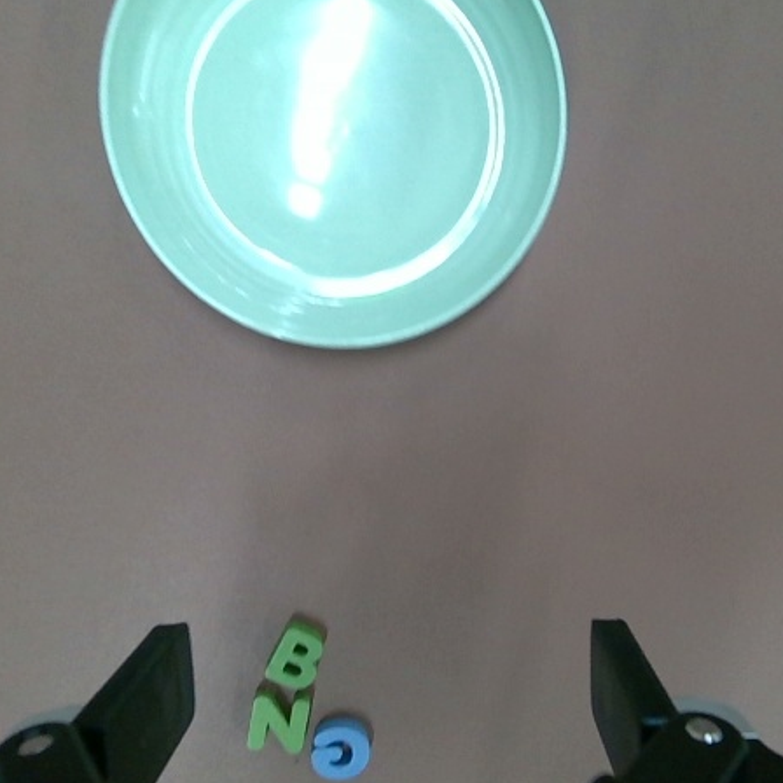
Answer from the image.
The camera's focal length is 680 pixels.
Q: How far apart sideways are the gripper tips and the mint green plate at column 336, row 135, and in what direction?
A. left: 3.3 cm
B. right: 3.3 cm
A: A.
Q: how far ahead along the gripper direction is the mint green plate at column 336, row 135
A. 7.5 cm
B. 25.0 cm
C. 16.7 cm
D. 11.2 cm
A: C.
